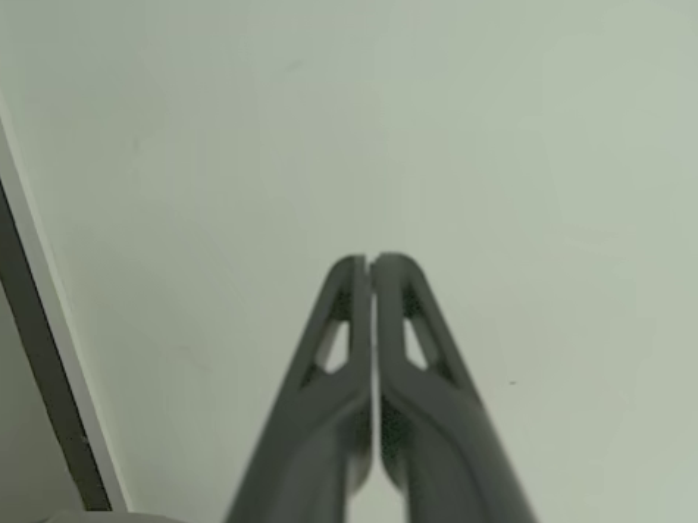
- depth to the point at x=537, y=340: 831 mm
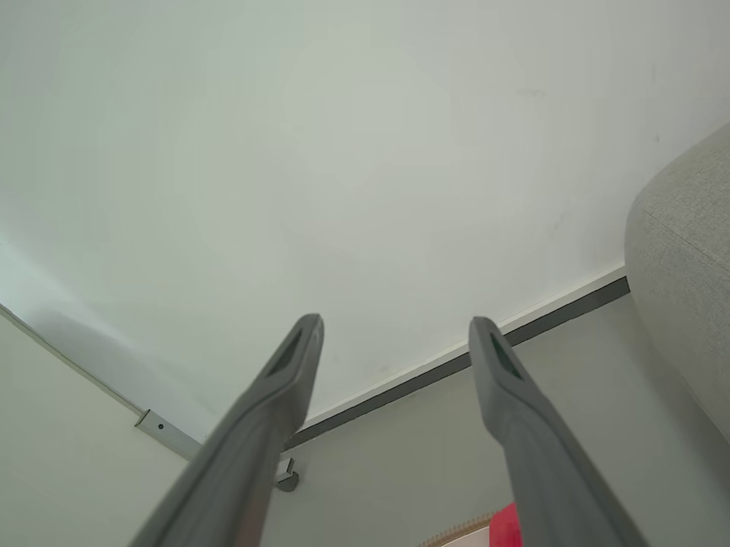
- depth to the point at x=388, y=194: 671 mm
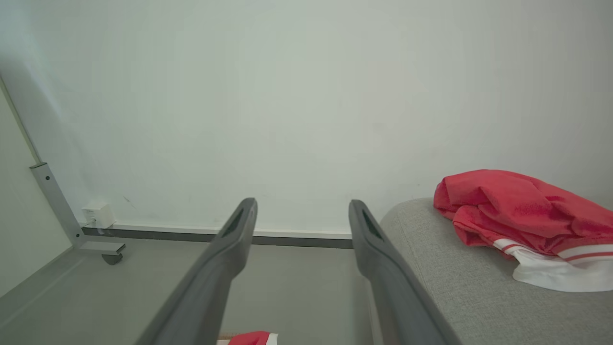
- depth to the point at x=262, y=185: 764 mm
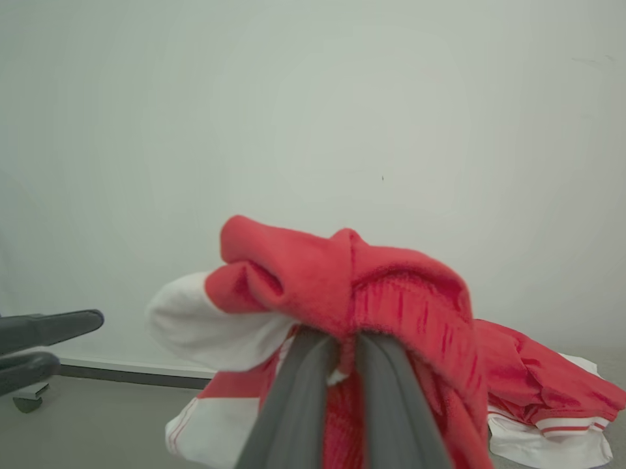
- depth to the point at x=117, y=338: 914 mm
